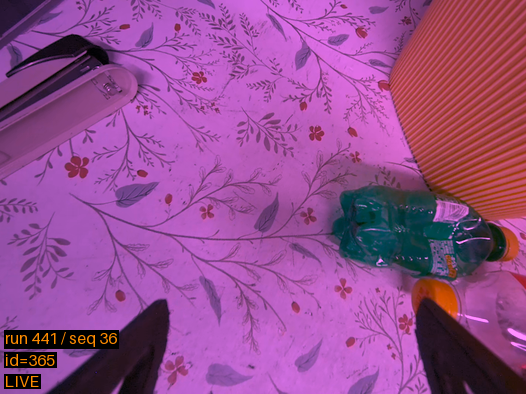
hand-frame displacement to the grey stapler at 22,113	left 7 in / up 2 in / forward 5 in
